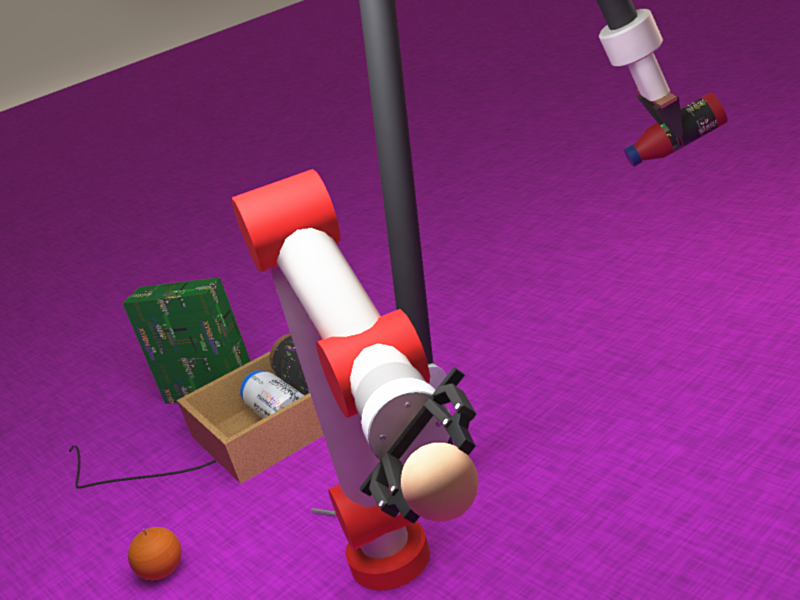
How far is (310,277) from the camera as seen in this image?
881 mm

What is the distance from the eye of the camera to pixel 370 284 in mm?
1943

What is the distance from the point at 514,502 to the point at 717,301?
1.848 ft

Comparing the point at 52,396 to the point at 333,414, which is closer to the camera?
the point at 333,414

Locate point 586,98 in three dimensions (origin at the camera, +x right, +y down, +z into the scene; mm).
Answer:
(554, -599, 2751)

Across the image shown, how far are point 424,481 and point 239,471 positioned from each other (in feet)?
2.613

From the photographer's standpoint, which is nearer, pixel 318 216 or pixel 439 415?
pixel 439 415

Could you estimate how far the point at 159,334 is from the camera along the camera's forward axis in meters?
1.616

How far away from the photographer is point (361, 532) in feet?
3.577

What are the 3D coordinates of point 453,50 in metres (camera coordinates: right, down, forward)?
(0.220, -1.028, 3.814)

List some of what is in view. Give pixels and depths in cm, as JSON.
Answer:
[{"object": "box", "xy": [186, 334], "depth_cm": 160.1}, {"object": "bottle", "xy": [692, 129], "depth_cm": 129.4}]

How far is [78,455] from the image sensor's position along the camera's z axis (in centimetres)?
159.6

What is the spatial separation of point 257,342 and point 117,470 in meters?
0.404

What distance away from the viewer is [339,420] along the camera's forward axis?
1022 mm

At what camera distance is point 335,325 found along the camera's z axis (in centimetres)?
87.1

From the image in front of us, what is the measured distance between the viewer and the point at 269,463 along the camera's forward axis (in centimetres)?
142.6

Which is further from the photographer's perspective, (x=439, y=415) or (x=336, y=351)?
(x=336, y=351)

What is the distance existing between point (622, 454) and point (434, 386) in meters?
0.276
